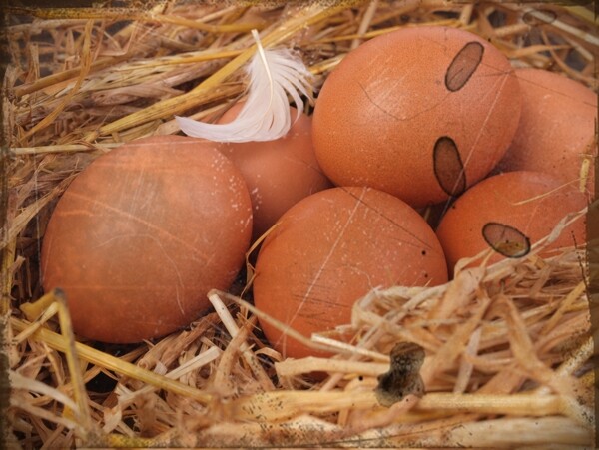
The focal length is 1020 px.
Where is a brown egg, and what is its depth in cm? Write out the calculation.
Pixel: (147, 237)
Edge pixels: (71, 313), (227, 160)
Size in pixels = √((227 − 71)² + (313 − 160)²) = 219 px
True size ≈ 5.1 cm
Depth = focal length × true size / size in pixels = 1020 × 5.1 / 219 = 23.8 cm
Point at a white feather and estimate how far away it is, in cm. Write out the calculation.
Pixel: (262, 99)
Edge pixels: (210, 140), (303, 64)
Size in pixels = √((303 − 210)² + (140 − 64)²) = 120 px
True size ≈ 3.1 cm
Depth = focal length × true size / size in pixels = 1020 × 3.1 / 120 = 26.4 cm
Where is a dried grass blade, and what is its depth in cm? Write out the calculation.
Pixel: (114, 362)
Edge pixels: (12, 322), (210, 400)
Size in pixels = √((210 − 12)² + (400 − 322)²) = 213 px
True size ≈ 4.9 cm
Depth = focal length × true size / size in pixels = 1020 × 4.9 / 213 = 23.5 cm
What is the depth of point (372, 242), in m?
0.23
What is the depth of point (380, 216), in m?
0.24
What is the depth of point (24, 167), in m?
0.26
